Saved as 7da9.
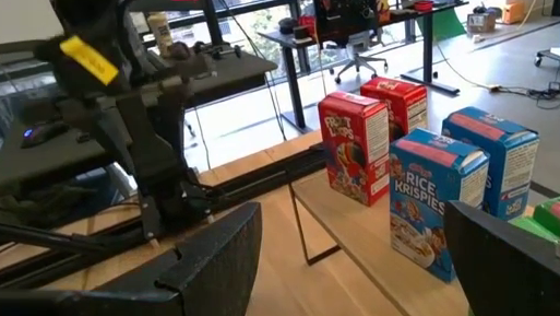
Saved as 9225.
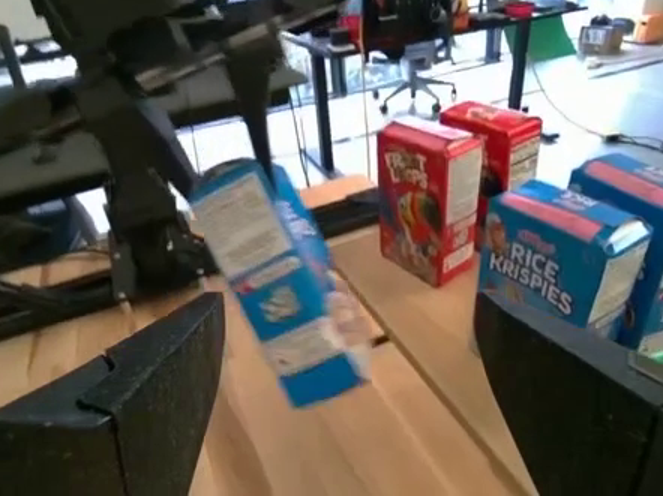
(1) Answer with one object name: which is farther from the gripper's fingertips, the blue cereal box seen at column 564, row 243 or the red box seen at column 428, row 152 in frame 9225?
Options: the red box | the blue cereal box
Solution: the red box
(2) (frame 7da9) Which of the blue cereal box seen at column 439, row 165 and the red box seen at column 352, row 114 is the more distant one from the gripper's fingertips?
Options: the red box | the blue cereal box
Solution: the red box
